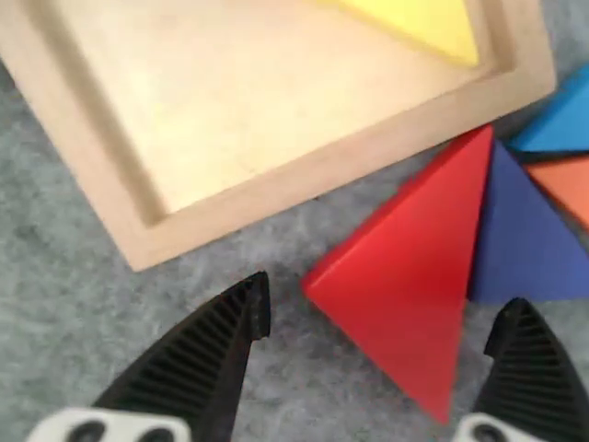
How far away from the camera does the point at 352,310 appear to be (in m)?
0.12

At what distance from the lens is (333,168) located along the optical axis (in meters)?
0.11

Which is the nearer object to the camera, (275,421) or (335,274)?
(335,274)

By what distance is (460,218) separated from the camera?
11.8cm

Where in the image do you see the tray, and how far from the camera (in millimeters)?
[277,184], 111 millimeters

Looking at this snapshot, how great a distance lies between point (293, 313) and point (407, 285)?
36 mm

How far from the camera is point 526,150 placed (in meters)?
0.12

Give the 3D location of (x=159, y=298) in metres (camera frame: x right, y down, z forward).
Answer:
(-0.043, 0.023, 0.125)

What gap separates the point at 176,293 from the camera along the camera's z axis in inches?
4.92

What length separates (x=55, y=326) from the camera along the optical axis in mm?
124

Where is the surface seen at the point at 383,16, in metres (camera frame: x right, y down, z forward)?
(0.020, -0.051, 0.104)

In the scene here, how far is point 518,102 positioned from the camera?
0.11 m

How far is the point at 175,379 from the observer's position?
0.281 feet

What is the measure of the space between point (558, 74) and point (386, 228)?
0.07 meters

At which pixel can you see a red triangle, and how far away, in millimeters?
(405, 277), 122 millimeters

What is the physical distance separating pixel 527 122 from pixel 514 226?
31 millimetres

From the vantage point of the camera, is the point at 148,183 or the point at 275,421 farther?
the point at 275,421

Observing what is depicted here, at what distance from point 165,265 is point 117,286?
0.01m

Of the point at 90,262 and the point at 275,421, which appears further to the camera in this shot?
the point at 275,421
